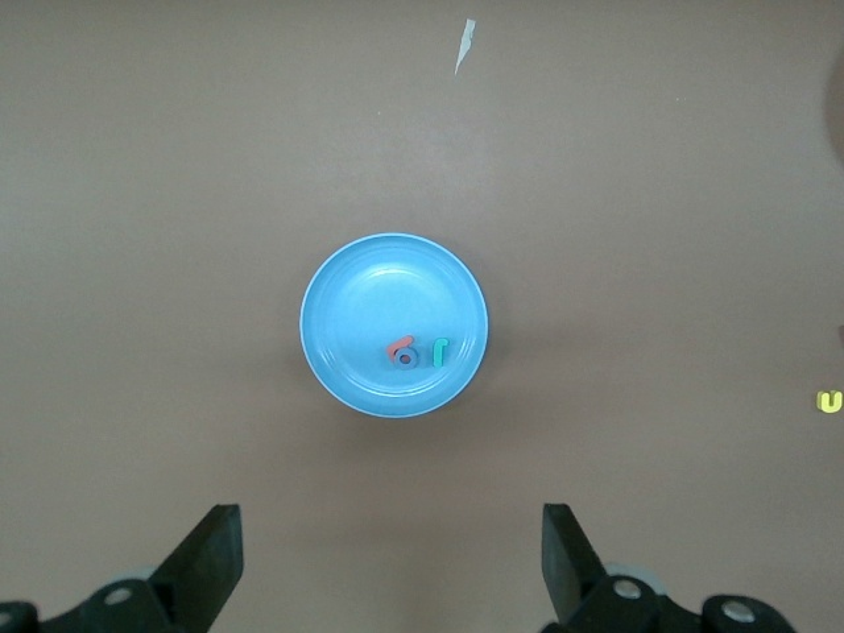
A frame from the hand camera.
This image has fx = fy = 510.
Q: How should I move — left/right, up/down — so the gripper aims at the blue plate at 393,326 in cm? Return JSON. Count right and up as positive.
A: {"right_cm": -2.5, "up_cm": 2.4}
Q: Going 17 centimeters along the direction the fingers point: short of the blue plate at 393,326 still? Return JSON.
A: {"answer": true}
